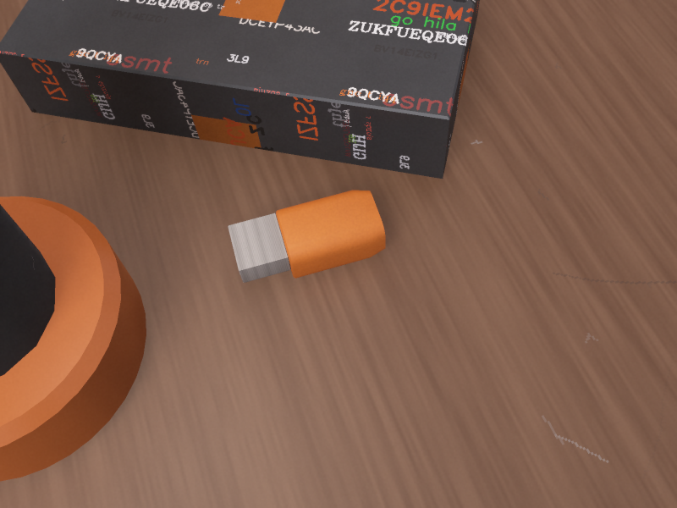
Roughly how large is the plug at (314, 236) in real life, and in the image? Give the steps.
True size ≈ 5.2 cm
Edges: (235, 258), (380, 218)
Size in pixels = √((380 - 235)² + (258 - 218)²) = 150 px
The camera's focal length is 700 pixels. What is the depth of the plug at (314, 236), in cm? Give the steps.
Depth = focal length × true size / size in pixels = 700 × 5.2 / 150 = 24.3 cm
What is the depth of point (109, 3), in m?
0.28
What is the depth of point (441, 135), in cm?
25.0
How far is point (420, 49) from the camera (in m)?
0.26
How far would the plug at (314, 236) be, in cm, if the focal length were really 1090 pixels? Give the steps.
Depth = focal length × true size / size in pixels = 1090 × 5.2 / 150 = 37.8 cm
